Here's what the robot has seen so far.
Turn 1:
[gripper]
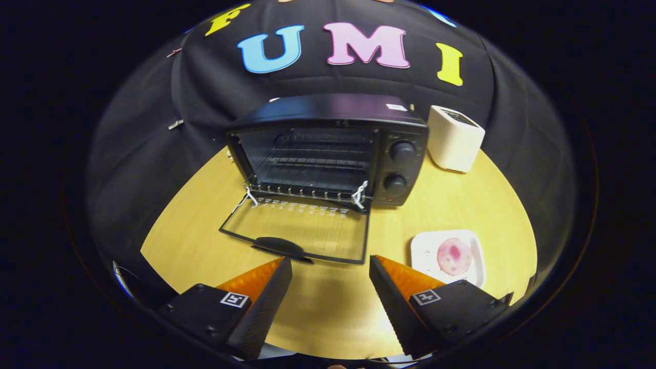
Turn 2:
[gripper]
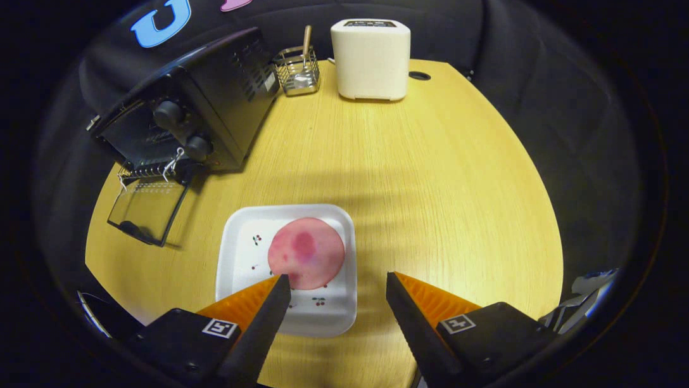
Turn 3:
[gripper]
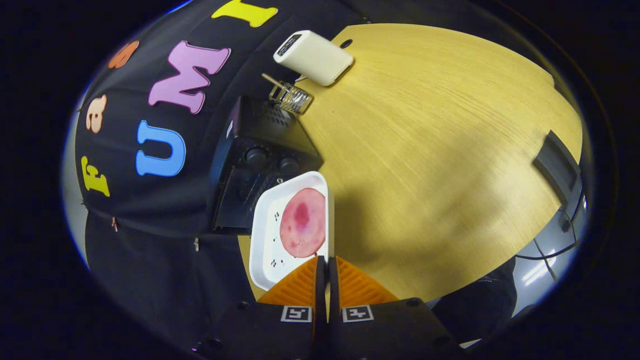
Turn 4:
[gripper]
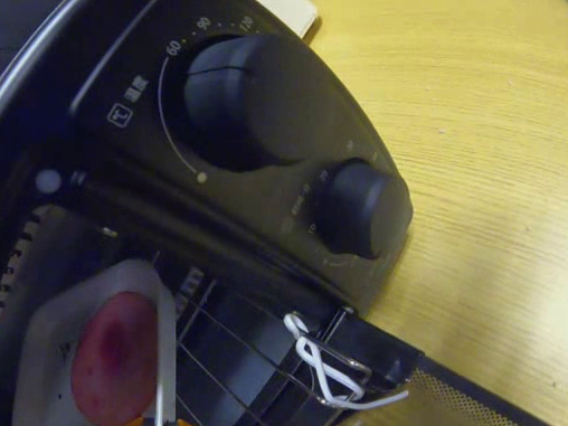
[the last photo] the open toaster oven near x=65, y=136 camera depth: 6 centimetres
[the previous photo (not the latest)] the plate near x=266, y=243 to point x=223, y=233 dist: 27 centimetres
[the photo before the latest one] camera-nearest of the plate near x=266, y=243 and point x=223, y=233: The plate near x=266, y=243
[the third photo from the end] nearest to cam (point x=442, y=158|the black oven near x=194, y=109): The black oven near x=194, y=109
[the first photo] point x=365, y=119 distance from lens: 18 centimetres
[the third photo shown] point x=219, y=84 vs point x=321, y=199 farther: Point x=219, y=84
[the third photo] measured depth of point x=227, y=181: 31 centimetres
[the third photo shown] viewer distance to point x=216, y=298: 70 centimetres
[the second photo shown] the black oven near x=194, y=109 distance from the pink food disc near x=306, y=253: 22 centimetres
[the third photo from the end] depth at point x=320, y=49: 51 centimetres
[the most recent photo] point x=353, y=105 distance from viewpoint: 13 centimetres
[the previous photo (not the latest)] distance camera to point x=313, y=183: 20 centimetres
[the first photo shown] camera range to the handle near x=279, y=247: 24 centimetres
